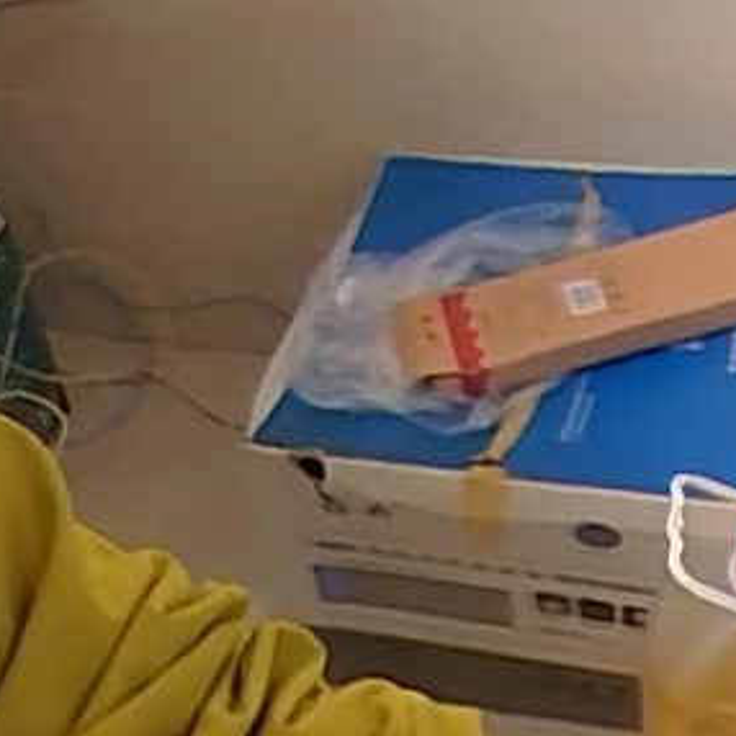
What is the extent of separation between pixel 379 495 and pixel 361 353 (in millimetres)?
123

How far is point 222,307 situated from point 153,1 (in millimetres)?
300

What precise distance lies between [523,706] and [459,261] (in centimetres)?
33.6

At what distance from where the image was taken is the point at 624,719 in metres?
1.080

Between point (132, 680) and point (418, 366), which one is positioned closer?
point (132, 680)

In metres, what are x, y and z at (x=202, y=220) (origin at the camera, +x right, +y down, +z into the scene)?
(-0.161, -0.144, 1.422)

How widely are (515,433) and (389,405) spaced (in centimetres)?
9.3

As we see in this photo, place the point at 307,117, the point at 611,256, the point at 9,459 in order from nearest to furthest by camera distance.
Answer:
the point at 9,459 → the point at 611,256 → the point at 307,117

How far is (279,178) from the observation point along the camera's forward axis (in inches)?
54.88

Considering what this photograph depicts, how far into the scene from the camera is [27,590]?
32.1 cm

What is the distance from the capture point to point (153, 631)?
316 millimetres

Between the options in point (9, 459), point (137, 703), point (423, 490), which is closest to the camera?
point (137, 703)

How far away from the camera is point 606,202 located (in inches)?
45.12

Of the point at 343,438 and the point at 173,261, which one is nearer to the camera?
the point at 343,438

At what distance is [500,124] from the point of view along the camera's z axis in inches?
51.16

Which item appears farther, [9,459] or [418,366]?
[418,366]

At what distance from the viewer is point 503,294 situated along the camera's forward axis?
1078 mm

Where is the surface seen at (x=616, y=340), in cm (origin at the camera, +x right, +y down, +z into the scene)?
(17.7, -1.9, 103.6)

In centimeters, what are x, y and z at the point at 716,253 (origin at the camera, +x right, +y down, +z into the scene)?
(25.6, -8.4, 106.1)

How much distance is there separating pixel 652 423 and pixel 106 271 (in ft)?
2.122

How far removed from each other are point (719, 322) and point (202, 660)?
767 mm

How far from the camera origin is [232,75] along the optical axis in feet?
4.517

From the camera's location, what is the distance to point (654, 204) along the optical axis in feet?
3.705
